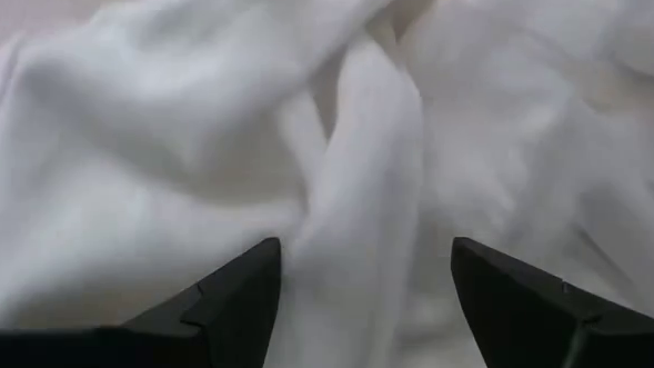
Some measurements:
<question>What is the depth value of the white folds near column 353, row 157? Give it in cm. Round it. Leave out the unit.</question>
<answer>11</answer>
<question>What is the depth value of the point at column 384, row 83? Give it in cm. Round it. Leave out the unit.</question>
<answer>11</answer>
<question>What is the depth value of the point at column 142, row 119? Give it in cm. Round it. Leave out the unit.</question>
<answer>11</answer>
